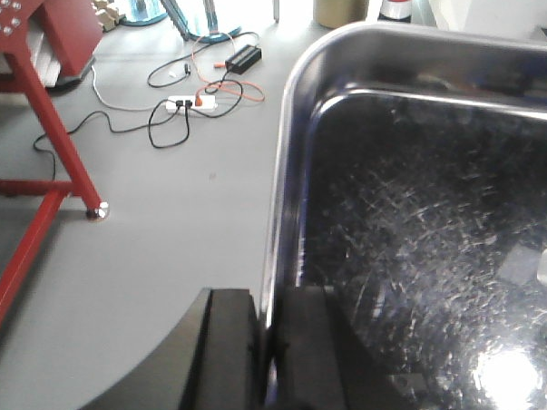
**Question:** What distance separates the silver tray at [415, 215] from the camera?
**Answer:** Its depth is about 20.7 cm.

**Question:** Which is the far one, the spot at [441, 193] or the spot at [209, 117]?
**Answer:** The spot at [209, 117] is the farther one.

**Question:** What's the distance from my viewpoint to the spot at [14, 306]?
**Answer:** Estimated at 133.2 cm.

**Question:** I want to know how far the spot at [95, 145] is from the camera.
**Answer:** Somewhere near 181.7 cm.

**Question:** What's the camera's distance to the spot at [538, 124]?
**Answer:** 22.1 cm, roughly.

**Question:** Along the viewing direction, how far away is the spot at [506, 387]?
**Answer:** Approximately 17.8 cm.

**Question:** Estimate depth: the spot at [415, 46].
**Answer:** 20.2 cm, roughly.

